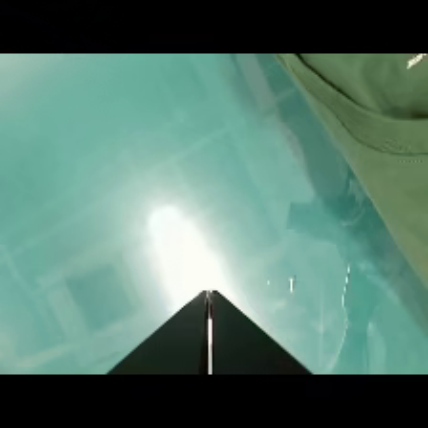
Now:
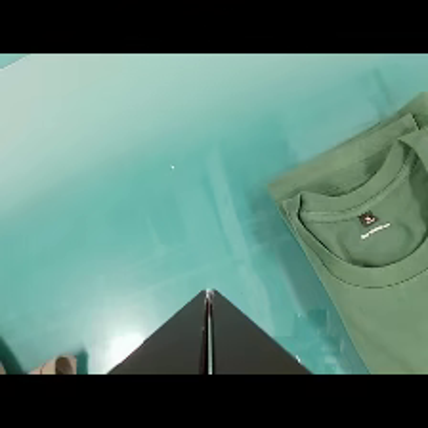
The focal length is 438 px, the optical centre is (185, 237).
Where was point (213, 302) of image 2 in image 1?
on the gripper
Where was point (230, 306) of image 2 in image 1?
on the gripper
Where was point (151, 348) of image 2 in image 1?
on the gripper
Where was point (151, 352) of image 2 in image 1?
on the gripper
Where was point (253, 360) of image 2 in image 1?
on the gripper
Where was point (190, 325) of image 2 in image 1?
on the gripper
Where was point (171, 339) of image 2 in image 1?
on the gripper
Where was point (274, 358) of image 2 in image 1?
on the gripper
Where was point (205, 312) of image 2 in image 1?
on the gripper
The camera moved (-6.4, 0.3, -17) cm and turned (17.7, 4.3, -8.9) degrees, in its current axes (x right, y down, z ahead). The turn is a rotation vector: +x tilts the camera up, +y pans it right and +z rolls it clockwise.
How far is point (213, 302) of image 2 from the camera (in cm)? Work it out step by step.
Same point in image 1: it moves with the camera, so can't triangulate
Depth by eye ~ 15.7 cm
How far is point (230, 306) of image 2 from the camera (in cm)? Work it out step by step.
Same point in image 1: it moves with the camera, so can't triangulate
Depth by eye ~ 15.0 cm
